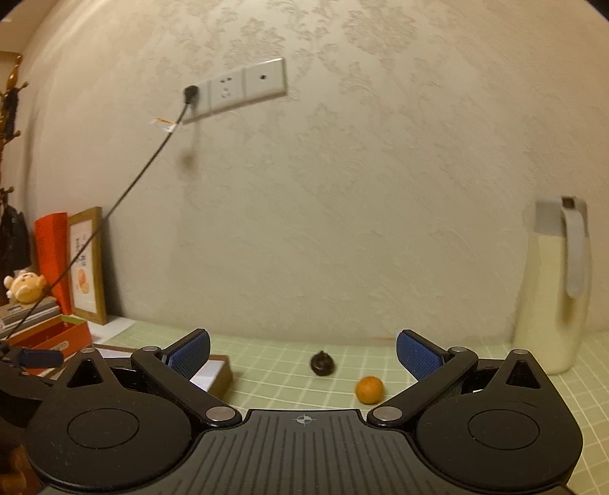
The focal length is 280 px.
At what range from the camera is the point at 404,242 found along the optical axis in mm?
474

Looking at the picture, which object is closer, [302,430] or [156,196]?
[302,430]

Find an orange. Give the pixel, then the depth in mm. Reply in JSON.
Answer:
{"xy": [369, 390], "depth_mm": 340}

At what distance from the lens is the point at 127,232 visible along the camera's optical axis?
678 mm

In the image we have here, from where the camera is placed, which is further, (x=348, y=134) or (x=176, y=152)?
(x=176, y=152)

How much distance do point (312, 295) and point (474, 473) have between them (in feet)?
1.69

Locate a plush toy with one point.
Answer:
[24,285]

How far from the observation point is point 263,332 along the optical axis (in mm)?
599

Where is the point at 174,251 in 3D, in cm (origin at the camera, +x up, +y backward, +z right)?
(2.6, -63.3, -31.1)

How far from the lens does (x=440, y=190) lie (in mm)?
435

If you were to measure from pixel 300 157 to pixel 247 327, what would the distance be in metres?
0.37

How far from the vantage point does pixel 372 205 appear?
478mm

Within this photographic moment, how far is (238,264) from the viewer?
58.4cm

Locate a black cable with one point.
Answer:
(150, 162)

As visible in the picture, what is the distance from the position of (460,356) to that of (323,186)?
449mm

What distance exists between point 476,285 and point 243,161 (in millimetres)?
502

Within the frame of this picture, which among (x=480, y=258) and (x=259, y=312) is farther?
(x=259, y=312)

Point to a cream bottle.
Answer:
[553, 289]

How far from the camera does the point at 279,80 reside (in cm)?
47.0

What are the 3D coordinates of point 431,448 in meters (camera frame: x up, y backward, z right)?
(-0.037, -0.044, 0.025)

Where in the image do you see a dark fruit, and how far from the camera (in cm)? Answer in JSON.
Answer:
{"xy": [323, 363], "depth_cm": 43.2}

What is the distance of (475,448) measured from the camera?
40 millimetres
